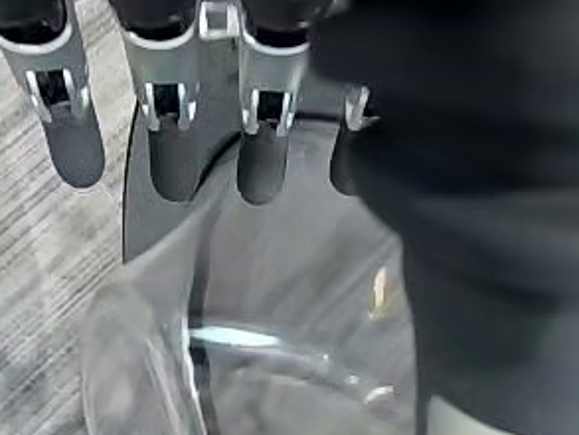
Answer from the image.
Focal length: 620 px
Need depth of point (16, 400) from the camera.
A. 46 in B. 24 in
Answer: B
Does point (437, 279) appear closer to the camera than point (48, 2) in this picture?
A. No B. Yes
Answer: B
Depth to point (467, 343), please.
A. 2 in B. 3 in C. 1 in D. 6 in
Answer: B
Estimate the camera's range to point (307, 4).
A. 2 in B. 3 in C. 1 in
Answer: B
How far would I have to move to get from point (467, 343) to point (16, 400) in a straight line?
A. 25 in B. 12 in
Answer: A
